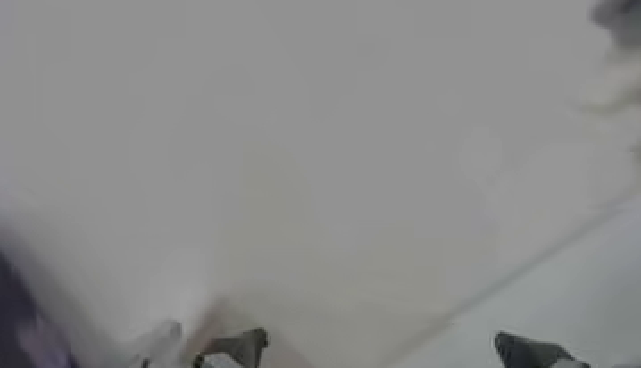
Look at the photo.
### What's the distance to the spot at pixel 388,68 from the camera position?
0.634 m

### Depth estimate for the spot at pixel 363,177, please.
0.658 m

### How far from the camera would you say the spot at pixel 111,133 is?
0.686 m

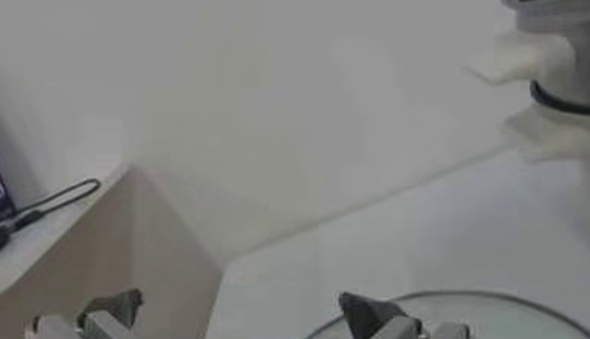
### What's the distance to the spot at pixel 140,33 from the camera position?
0.650 m

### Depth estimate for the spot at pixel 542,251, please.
0.476 m

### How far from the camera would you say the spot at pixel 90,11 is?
0.642 m

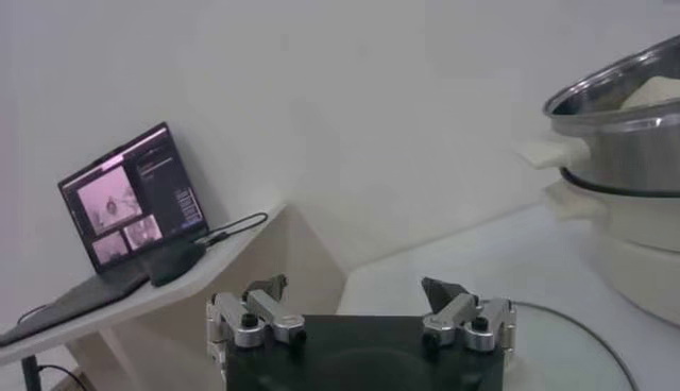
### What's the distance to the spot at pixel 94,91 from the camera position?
0.748 m

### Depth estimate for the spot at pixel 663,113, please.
0.243 m

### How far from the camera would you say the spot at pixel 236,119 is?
0.711 m

